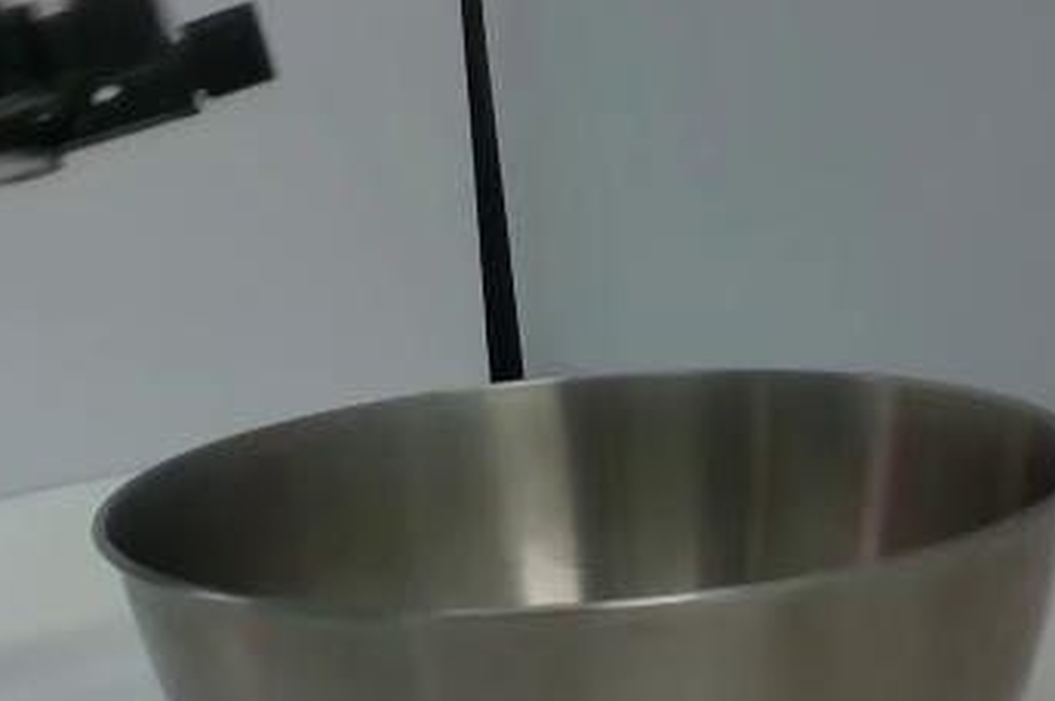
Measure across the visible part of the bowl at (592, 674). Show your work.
True span ≈ 18.0 cm
Opposite edges: (162, 687), (1038, 642)
Apparent span = √((1038 − 162)² + (687 − 642)²) = 877 px
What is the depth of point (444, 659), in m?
0.34
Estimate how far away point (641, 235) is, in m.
0.92
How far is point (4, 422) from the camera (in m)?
0.88
